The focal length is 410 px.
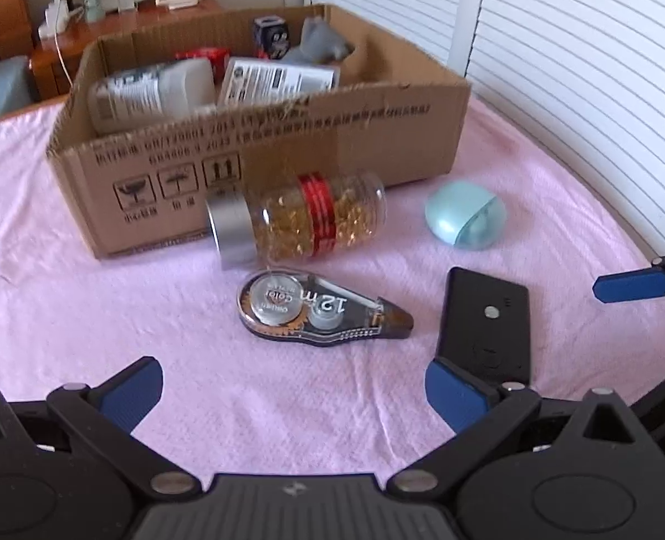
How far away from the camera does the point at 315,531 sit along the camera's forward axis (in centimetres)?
4.7

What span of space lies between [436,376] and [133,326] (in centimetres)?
14.7

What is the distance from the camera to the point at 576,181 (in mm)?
310

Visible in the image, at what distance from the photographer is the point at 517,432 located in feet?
0.27

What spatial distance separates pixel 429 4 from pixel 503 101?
0.930 feet

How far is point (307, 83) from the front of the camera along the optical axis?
281 millimetres

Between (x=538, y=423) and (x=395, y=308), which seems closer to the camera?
(x=538, y=423)

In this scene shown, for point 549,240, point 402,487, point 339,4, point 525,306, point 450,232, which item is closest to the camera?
point 402,487

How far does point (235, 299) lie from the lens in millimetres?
209

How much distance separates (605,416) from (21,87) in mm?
985

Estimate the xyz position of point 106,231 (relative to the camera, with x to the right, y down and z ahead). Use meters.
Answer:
(-0.122, -0.021, 0.200)

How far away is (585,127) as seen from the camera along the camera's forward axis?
456 millimetres

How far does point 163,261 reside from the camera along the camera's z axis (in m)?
0.22

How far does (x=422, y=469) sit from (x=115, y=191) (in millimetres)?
190

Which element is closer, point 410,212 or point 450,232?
point 450,232

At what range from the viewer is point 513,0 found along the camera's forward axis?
471 mm

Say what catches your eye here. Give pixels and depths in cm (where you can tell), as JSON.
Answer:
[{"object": "white bottle", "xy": [154, 93], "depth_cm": 23.9}, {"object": "wooden nightstand", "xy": [132, 24]}, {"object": "labelled flat pack", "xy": [280, 82], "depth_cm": 28.1}, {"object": "pink cloth", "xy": [21, 312], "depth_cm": 18.6}, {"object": "red toy", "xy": [201, 54]}, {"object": "small dark cube", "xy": [271, 32], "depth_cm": 34.2}]

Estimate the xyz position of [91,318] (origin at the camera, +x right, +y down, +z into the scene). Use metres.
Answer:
(-0.126, 0.026, 0.191)
